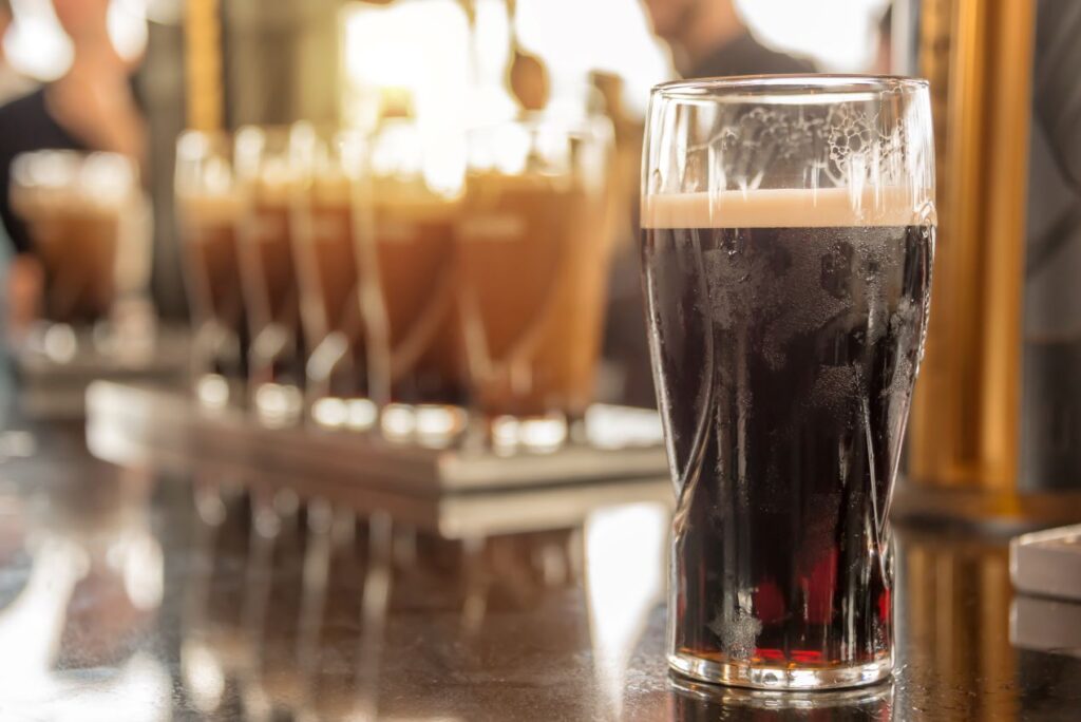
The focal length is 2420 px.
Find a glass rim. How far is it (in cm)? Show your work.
Pixel: (785, 89)
Opposite edges: (649, 93), (929, 84)
Size in pixels = sqrt((929 - 649)^2 + (93 - 84)^2) = 280 px
Actual size ≈ 7.4 cm
Distance = focal length * actual size / size in pixels = 2420 * 7.4 / 280 = 64.0 cm
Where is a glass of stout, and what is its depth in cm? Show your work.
Pixel: (784, 361)
Opposite edges: (780, 685), (794, 80)
Size in pixels = sqrt((794 - 780)^2 + (685 - 80)^2) = 605 px
Actual size ≈ 16.2 cm
Distance = focal length * actual size / size in pixels = 2420 * 16.2 / 605 = 64.8 cm
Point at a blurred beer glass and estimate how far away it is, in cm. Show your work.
Pixel: (534, 271)
Opposite edges: (525, 443), (541, 116)
Size in pixels = sqrt((541 - 525)^2 + (443 - 116)^2) = 327 px
Actual size ≈ 14.3 cm
Distance = focal length * actual size / size in pixels = 2420 * 14.3 / 327 = 105.8 cm
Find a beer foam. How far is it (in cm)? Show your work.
Pixel: (784, 209)
Opposite edges: (642, 211), (930, 195)
Size in pixels = sqrt((930 - 642)^2 + (211 - 195)^2) = 288 px
Actual size ≈ 7.6 cm
Distance = focal length * actual size / size in pixels = 2420 * 7.6 / 288 = 63.9 cm
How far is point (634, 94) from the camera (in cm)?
145.1
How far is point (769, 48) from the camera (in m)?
1.286
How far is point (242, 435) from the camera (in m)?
1.111
